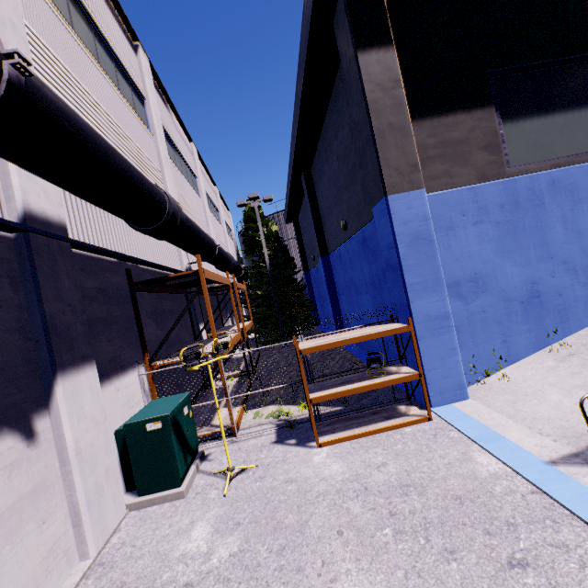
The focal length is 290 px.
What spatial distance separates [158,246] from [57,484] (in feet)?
24.8

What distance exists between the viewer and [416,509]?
13.4 ft

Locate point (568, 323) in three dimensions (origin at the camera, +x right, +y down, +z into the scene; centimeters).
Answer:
(706, 77, 757)

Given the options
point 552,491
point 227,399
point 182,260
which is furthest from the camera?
point 182,260

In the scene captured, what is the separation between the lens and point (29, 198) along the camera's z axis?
4594 millimetres

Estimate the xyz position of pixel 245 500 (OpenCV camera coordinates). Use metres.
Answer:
(-0.83, 3.54, 5.05)

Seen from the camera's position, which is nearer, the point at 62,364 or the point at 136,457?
the point at 62,364

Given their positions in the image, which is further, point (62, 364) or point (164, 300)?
point (164, 300)

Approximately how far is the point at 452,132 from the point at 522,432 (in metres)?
6.92

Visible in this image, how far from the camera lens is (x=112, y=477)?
5.14m

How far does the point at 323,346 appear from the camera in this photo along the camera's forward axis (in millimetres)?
6246

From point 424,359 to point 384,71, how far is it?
6785mm

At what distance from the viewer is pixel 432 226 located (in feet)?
22.6

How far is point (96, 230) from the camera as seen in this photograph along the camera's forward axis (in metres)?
6.66

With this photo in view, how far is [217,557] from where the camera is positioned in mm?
4004

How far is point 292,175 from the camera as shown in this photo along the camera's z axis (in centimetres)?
1711

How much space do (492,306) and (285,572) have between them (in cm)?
715

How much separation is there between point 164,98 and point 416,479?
19603 mm

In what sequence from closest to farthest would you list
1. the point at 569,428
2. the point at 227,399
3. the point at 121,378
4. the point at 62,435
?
the point at 62,435
the point at 569,428
the point at 121,378
the point at 227,399

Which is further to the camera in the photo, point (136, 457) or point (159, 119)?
point (159, 119)

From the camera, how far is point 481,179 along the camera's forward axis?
749 cm

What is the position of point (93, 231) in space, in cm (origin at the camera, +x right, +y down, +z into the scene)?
(-444, -137, 650)

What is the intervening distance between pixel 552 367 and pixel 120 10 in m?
18.0
